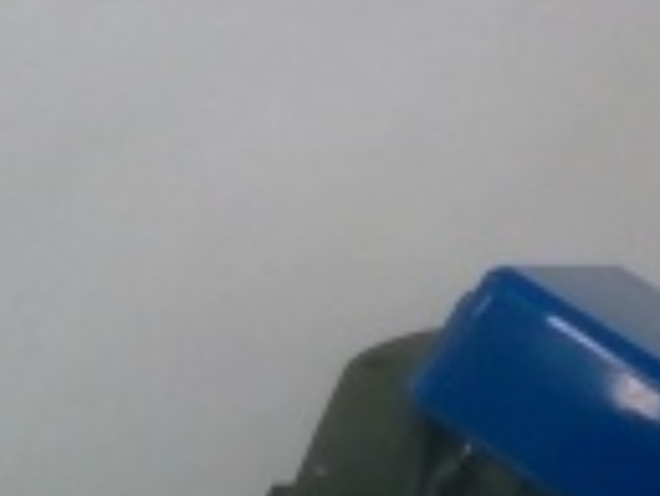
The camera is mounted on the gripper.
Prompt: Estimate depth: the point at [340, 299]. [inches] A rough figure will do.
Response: 9 in or so.

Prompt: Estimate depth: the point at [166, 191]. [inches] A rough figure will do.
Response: 9 in or so.

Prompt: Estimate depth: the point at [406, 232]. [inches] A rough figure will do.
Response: 9 in or so.

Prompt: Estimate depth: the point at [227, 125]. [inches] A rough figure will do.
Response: 10 in or so.

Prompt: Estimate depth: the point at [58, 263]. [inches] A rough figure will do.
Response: 9 in or so.

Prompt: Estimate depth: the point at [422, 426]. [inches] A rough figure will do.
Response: 3 in or so.

